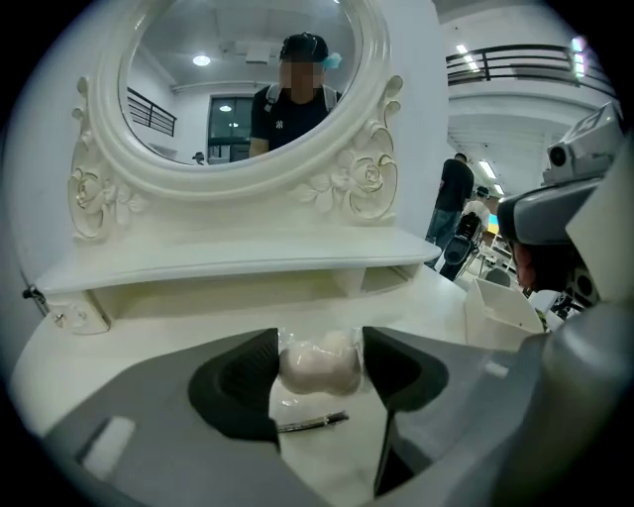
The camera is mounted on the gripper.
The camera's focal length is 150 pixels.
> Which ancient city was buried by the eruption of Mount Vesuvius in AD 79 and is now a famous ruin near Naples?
Pompeii
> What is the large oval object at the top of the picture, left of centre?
A mirror
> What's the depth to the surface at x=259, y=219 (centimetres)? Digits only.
22.6
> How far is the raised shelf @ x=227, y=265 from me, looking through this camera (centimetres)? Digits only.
12.8
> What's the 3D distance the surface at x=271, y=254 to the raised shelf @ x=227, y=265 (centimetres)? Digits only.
4.5
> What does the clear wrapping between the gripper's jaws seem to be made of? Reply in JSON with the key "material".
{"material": "plastic"}
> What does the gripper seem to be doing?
Picking up a clear plastic-wrapped item
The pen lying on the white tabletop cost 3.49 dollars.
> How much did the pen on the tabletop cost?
3.49 dollars
